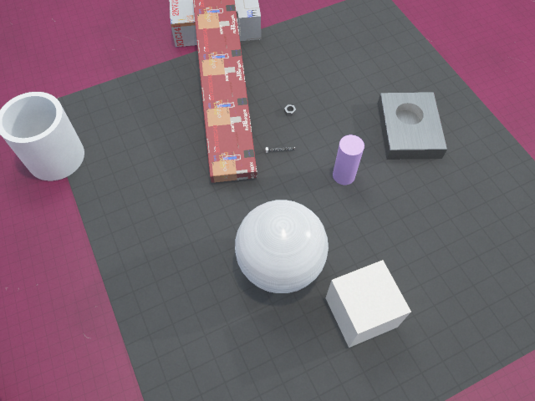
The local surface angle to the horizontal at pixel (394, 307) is 0 degrees.
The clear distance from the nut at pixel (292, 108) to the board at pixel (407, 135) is 0.080 m.
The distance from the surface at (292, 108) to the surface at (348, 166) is 0.098 m.
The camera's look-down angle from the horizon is 61 degrees.
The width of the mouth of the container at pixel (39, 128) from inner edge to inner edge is 0.043 m.
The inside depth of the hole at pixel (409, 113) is 0.011 m.
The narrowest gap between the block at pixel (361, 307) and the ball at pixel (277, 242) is 0.011 m.
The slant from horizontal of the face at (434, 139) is 0 degrees.
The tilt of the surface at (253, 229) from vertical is 54 degrees.
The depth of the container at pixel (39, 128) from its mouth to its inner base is 0.052 m.
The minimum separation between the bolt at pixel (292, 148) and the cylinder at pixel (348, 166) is 0.040 m.
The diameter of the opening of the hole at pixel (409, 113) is 0.025 m.
